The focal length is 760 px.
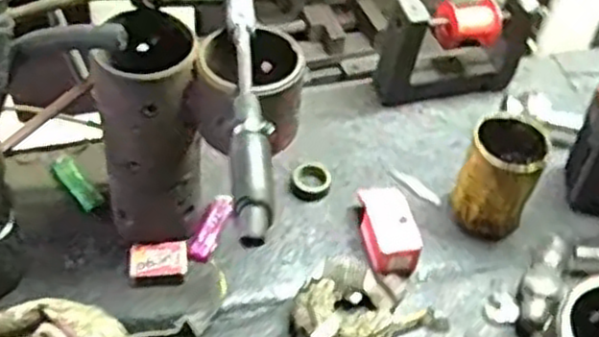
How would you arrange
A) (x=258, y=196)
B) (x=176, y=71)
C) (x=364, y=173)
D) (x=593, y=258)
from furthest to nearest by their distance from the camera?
(x=364, y=173), (x=593, y=258), (x=176, y=71), (x=258, y=196)

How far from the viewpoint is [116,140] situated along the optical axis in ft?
2.214

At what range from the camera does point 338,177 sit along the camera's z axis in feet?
2.821

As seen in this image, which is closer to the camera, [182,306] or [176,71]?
[176,71]

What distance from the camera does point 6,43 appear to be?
1.806 feet

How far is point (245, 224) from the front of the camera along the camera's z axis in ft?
1.668

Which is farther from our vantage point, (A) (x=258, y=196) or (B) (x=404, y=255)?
(B) (x=404, y=255)

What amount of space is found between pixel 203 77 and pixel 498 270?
0.372 m

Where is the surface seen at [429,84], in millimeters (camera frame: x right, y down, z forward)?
(157, -102, 928)

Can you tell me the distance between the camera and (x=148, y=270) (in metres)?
0.741

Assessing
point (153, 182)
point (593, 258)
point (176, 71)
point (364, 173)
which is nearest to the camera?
point (176, 71)

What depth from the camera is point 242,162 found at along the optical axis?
0.531 meters

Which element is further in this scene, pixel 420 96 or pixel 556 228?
pixel 420 96

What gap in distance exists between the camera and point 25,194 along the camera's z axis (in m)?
0.803

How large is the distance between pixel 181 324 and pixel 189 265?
66mm

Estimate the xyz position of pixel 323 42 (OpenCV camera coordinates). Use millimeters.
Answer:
(37, -199, 1212)

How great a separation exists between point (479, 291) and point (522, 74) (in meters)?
0.323

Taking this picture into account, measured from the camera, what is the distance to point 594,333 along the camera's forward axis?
69.4 centimetres

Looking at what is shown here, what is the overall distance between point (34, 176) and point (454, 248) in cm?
45.8

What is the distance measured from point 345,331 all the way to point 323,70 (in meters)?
0.591

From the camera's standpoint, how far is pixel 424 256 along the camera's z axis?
0.782m

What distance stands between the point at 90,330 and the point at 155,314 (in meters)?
0.147

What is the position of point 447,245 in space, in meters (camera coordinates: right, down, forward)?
(0.154, 0.080, 0.801)
